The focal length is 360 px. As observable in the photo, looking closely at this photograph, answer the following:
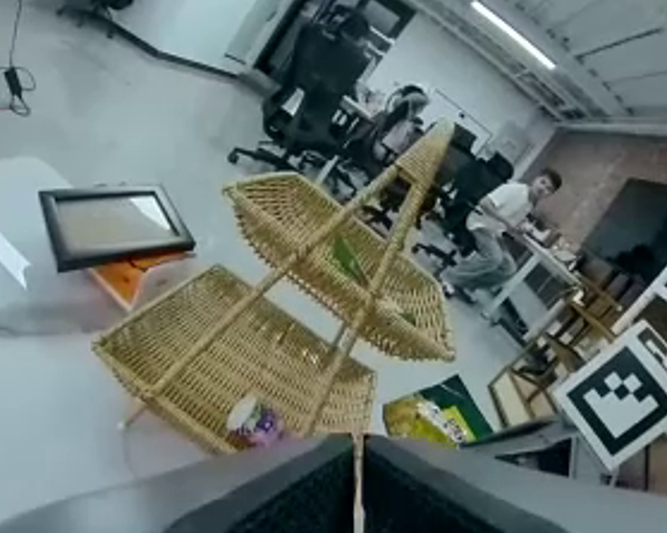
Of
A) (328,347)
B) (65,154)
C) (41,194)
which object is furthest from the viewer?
(65,154)

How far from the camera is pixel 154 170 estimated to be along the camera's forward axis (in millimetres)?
1625

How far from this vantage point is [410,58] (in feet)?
13.935

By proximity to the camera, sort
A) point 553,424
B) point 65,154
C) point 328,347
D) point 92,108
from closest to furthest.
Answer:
point 553,424 → point 328,347 → point 65,154 → point 92,108

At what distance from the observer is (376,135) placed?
294.2 centimetres

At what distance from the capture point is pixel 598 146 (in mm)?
3628

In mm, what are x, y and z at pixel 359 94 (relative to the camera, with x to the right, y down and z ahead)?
(203, -1399, 2742)

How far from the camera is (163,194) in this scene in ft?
1.445

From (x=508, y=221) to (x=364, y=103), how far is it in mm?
1512

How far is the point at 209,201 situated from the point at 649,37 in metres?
3.733

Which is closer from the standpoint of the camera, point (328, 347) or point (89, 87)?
point (328, 347)

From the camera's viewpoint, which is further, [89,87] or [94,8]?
[94,8]

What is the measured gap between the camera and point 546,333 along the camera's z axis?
1.660 metres

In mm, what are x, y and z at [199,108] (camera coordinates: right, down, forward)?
(-1147, -1331, 2831)

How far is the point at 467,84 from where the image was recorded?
4235 millimetres

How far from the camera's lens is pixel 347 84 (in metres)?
1.928

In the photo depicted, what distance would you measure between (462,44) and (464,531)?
5251mm

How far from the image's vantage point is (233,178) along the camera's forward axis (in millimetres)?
2064

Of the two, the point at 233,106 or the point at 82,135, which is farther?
the point at 233,106

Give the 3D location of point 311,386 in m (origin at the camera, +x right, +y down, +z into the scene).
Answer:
(-0.027, 0.145, 0.426)

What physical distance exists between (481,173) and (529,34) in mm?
2158

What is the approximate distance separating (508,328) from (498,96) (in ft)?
10.590

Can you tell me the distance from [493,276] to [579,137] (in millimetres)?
3068
